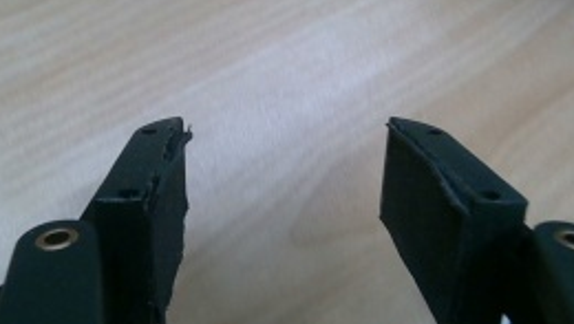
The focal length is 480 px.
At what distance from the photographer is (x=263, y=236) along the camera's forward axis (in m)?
0.122

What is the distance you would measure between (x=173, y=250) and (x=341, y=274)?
50mm

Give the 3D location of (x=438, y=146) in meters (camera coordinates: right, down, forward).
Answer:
(0.027, -0.003, 0.088)

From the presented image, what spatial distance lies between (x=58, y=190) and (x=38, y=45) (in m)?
0.050

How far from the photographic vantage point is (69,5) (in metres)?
0.146

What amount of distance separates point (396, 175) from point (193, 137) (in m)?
0.059

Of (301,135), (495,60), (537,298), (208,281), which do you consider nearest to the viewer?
(537,298)

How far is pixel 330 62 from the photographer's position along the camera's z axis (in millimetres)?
151

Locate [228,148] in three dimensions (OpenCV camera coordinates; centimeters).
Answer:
(-1.6, -0.4, 13.2)

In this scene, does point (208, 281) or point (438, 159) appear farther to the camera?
point (208, 281)

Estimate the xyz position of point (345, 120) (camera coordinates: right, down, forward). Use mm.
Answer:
(17, -12, 142)

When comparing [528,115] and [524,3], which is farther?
[524,3]

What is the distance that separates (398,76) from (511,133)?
0.037m

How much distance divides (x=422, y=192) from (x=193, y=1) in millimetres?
105

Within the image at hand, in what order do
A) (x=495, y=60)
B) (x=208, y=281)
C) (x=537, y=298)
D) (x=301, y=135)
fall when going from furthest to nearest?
(x=495, y=60)
(x=301, y=135)
(x=208, y=281)
(x=537, y=298)

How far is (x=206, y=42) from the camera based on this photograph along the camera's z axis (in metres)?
0.147

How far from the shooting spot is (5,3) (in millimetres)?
142

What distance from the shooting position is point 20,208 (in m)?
0.115

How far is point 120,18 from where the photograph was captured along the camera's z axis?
14.6 centimetres

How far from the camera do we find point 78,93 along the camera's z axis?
5.20 inches

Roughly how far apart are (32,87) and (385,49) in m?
0.109

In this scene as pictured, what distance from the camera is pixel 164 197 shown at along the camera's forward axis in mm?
78

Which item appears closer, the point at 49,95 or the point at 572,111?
the point at 49,95
